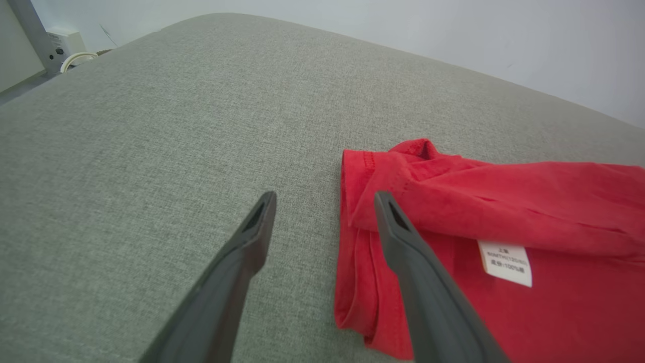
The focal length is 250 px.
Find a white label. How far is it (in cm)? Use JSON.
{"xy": [506, 262], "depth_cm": 11.5}
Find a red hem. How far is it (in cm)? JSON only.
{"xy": [353, 201], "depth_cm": 13.2}
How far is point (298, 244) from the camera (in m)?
0.134
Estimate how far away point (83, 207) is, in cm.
13.0
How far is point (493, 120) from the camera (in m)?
0.229
